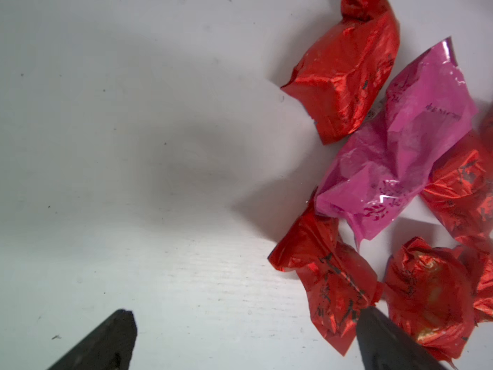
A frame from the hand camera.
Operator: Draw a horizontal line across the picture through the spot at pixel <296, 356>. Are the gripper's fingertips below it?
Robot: no
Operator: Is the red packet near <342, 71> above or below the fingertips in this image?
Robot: above
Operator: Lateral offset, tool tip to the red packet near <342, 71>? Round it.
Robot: 5 cm to the right
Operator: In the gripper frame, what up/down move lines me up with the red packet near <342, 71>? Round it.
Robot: 8 cm up
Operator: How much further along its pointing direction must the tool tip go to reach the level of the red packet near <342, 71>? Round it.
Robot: 8 cm
